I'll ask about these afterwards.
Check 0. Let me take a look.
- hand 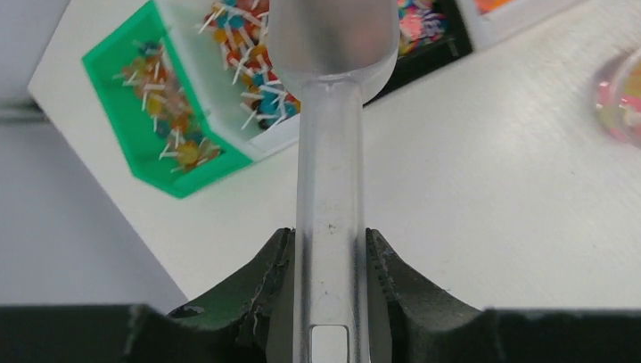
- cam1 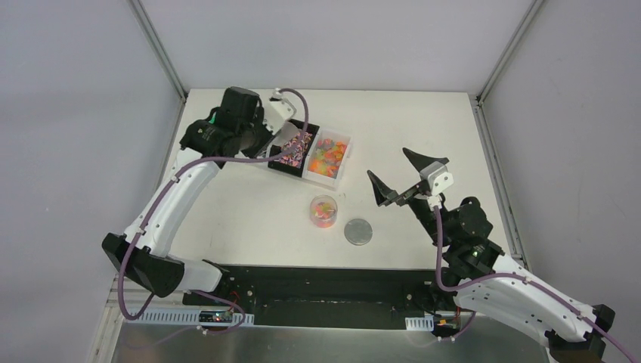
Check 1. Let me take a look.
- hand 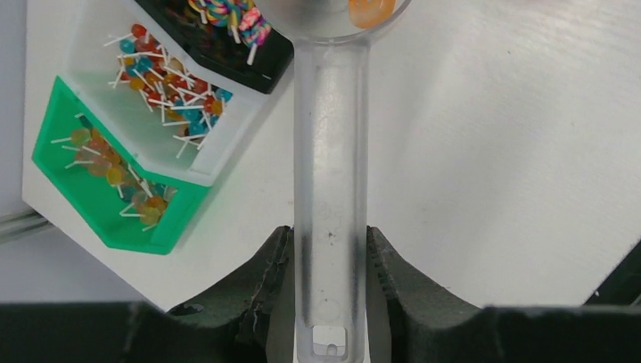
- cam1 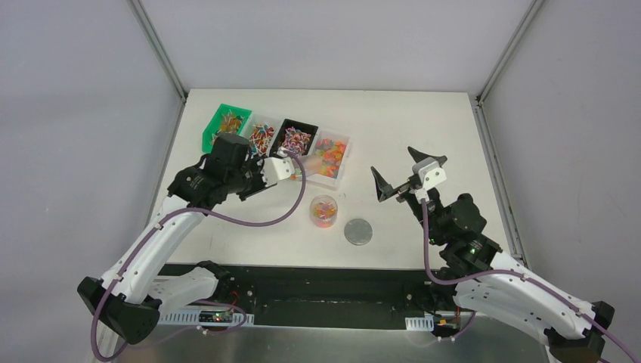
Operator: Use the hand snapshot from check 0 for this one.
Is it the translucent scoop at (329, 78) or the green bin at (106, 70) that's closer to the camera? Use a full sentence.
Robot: Between the translucent scoop at (329, 78) and the green bin at (106, 70), the one closer to the camera is the translucent scoop.
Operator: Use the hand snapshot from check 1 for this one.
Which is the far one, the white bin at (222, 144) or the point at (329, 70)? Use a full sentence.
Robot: Comparing the point at (329, 70) and the white bin at (222, 144), the more distant object is the white bin at (222, 144).
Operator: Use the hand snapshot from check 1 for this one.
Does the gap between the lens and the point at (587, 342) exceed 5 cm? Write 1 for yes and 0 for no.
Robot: 0
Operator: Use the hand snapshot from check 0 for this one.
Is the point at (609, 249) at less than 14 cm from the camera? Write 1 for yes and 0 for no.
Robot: 0
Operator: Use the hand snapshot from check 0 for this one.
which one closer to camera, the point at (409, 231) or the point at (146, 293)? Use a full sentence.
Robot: Of the point at (409, 231) and the point at (146, 293), the shallower in depth is the point at (409, 231).
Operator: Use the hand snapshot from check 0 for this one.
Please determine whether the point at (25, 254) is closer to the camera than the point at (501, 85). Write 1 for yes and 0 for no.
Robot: 0
